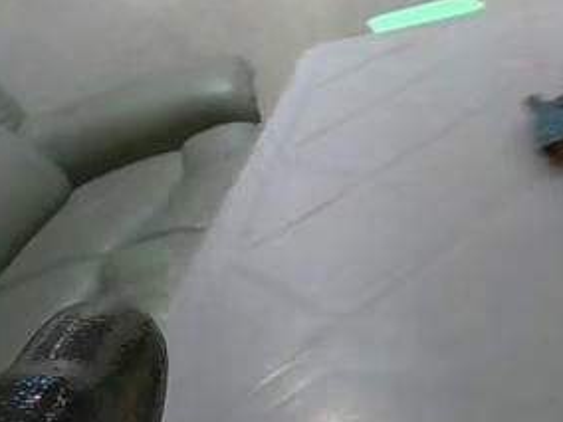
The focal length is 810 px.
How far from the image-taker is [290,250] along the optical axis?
45.1 cm

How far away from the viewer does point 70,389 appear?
7.7 cm

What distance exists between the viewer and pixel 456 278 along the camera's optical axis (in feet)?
1.200

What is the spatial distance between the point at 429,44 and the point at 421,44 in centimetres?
1.1

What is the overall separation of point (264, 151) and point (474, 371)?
0.378 m

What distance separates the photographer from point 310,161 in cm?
59.3

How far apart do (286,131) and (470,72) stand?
171 mm

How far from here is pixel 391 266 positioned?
39.6 centimetres

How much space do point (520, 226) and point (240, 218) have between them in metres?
0.193

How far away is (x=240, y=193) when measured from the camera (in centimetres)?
56.8

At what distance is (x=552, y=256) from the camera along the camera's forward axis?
1.173ft

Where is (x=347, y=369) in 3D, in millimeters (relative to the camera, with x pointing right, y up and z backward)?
(27, -64, -321)

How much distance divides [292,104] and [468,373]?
0.494m

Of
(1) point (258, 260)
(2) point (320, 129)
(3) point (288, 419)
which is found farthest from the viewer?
(2) point (320, 129)

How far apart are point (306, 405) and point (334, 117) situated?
410mm

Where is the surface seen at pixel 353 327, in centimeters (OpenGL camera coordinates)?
(3.2, -5.1, -35.0)

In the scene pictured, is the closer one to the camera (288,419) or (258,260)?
(288,419)

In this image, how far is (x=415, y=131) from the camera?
0.590 metres

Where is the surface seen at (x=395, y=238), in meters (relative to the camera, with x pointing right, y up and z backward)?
(0.061, -0.015, -0.425)

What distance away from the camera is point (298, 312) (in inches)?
14.91

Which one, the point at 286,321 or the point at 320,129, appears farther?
the point at 320,129

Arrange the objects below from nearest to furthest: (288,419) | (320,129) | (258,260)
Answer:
(288,419) < (258,260) < (320,129)
